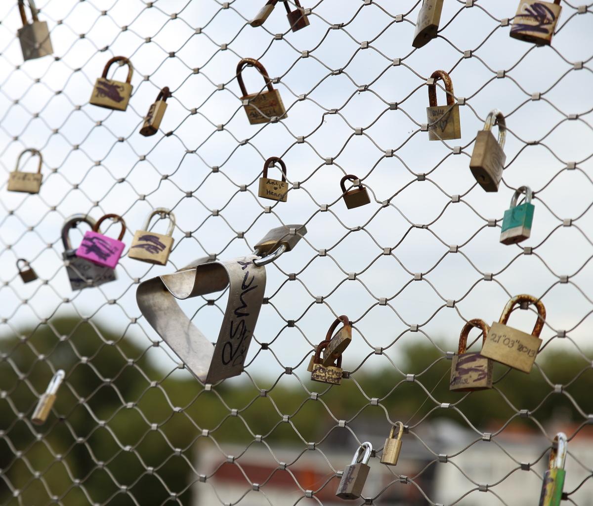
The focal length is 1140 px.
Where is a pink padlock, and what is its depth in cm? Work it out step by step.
Location: (103, 245)
Edge pixels: (89, 260), (122, 218)
Apparent size = sqrt((122 - 89)^2 + (260 - 218)^2) = 53 px
Real size: about 5.7 cm
Depth = focal length * real size / apparent size = 1140 * 5.7 / 53 = 122.6 cm
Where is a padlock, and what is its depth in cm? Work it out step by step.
Location: (489, 153)
Edge pixels: (485, 190), (495, 109)
Apparent size = sqrt((495 - 485)^2 + (190 - 109)^2) = 82 px
Real size: about 6.4 cm
Depth = focal length * real size / apparent size = 1140 * 6.4 / 82 = 89.0 cm
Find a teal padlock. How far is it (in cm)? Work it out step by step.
Location: (518, 218)
Edge pixels: (510, 243), (527, 186)
Apparent size = sqrt((527 - 510)^2 + (243 - 186)^2) = 59 px
Real size: about 4.7 cm
Depth = focal length * real size / apparent size = 1140 * 4.7 / 59 = 90.8 cm
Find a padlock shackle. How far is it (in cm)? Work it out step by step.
Location: (529, 301)
Edge pixels: (506, 304), (545, 318)
Apparent size = sqrt((545 - 506)^2 + (318 - 304)^2) = 41 px
Real size: about 3.3 cm
Depth = focal length * real size / apparent size = 1140 * 3.3 / 41 = 91.8 cm
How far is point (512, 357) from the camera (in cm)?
87.1
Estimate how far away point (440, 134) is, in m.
0.987
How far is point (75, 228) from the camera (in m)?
1.294
